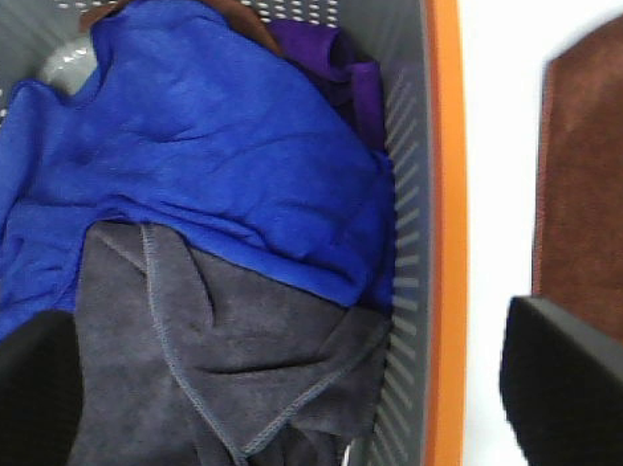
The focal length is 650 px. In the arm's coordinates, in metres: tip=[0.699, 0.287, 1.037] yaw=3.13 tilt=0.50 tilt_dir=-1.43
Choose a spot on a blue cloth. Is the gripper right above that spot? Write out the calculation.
Blue cloth: at (182, 142)
Spot straight below the gripper: (311, 295)
Error right in the image ≈ -0.077 m
Error up in the image ≈ 0.087 m
Image right, in the arm's axes = (cos(yaw), sin(yaw)) = (cos(3.13), sin(3.13)) = (-1.000, 0.012)
Image up, in the arm's axes = (-sin(yaw), cos(yaw)) = (-0.012, -1.000)
Move = error right · image right + error up · image up = -0.077 · (-1.000, 0.012) + 0.087 · (-0.012, -1.000) = (0.076, -0.088) m
Target = tip + move = (0.699, 0.287) + (0.076, -0.088) = (0.775, 0.199) m
Distance to move = √(0.076² + (-0.088)²) = 0.116 m
Lined up (within 0.02 m)? 0.116 ≥ 0.02, so no
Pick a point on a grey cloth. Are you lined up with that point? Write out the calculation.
Grey cloth: at (222, 393)
Spot straight below the gripper: (311, 295)
Error right in the image ≈ -0.048 m
Error up in the image ≈ -0.055 m
Image right, in the arm's axes = (cos(yaw), sin(yaw)) = (cos(3.13), sin(3.13)) = (-1.000, 0.012)
Image up, in the arm's axes = (-sin(yaw), cos(yaw)) = (-0.012, -1.000)
Move = error right · image right + error up · image up = -0.048 · (-1.000, 0.012) + (-0.055) · (-0.012, -1.000) = (0.049, 0.054) m
Target = tip + move = (0.699, 0.287) + (0.049, 0.054) = (0.748, 0.341) m
Distance to move = √(0.049² + 0.054²) = 0.073 m
Lined up (within 0.02 m)? 0.073 ≥ 0.02, so no
